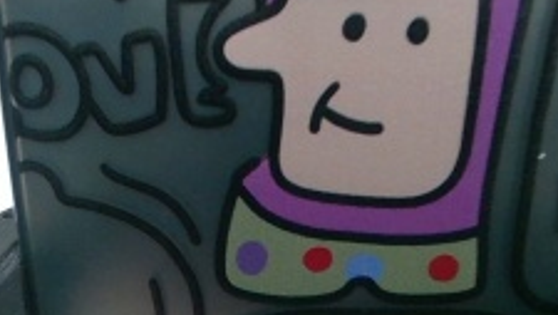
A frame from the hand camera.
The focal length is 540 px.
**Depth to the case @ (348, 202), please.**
It's about 60 mm away.

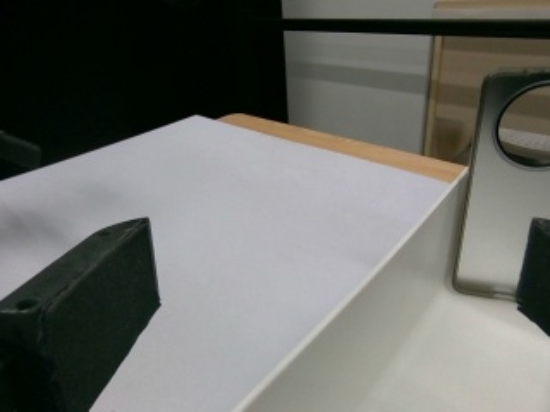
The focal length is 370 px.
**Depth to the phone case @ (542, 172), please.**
It's about 231 mm away.

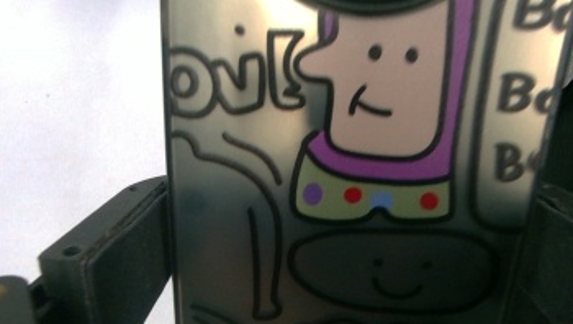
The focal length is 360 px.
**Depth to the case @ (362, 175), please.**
It's about 70 mm away.

